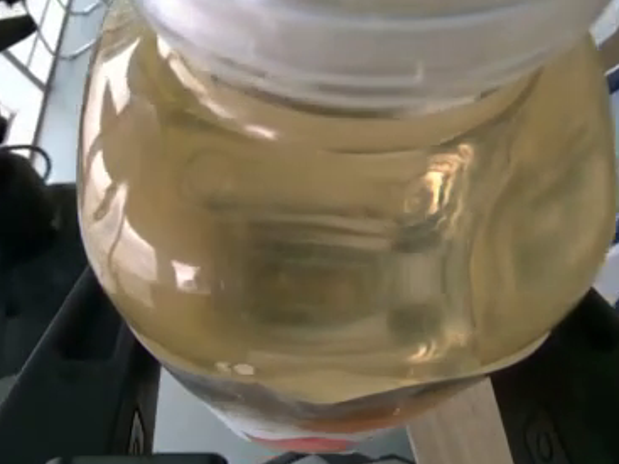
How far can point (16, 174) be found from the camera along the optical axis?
459 millimetres

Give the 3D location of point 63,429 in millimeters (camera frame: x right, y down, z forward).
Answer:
(-32, 26, 70)

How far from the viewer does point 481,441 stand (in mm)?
282

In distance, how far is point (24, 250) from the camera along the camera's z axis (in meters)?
0.489

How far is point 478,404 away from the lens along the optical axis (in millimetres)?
293

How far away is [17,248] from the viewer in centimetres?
48.6

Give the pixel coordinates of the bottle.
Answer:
[349, 253]

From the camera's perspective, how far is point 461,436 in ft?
0.941

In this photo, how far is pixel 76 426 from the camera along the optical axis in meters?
0.071

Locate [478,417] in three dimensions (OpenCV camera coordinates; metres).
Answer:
(0.085, 0.094, 0.289)

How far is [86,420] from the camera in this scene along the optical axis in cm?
7.2
